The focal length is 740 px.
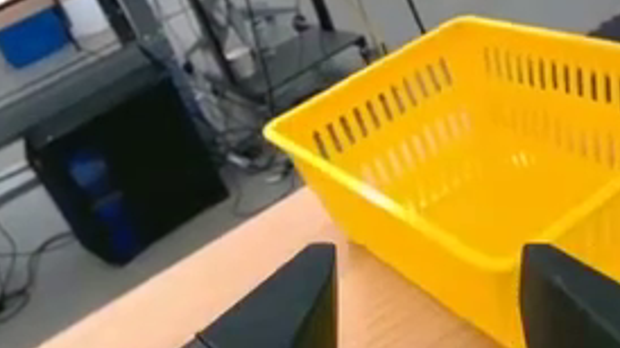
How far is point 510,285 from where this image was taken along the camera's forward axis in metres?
0.199

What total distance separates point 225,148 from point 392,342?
8.750 ft

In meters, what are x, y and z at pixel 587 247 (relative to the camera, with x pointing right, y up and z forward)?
(0.076, -0.020, 0.196)

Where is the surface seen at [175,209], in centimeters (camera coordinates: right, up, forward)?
(-46.2, -12.0, 260.8)

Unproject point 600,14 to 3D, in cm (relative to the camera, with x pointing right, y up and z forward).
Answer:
(114.8, 63.0, 278.2)

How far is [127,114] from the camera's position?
7.946 feet

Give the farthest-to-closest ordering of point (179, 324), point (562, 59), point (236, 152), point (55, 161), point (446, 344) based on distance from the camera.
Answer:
point (236, 152) > point (55, 161) > point (179, 324) > point (562, 59) > point (446, 344)

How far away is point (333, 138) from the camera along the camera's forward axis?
30.6 centimetres

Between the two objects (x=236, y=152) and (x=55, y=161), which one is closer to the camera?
(x=55, y=161)

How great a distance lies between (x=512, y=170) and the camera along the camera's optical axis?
32.5 cm

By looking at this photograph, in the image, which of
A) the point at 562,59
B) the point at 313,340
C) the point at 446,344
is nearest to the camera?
the point at 313,340

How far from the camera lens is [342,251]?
31.8 cm

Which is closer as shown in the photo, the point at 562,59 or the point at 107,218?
the point at 562,59

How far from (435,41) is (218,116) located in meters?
2.892

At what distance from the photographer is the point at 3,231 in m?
3.095

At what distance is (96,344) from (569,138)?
0.719ft

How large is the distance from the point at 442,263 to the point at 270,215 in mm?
150

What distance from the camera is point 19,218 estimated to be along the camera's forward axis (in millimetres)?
3179

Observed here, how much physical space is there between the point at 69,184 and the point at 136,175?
214mm

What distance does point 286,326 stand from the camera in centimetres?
7.7

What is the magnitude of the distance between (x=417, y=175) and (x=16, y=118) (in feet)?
7.923

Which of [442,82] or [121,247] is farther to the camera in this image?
[121,247]

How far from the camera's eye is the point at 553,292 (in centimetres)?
9.3
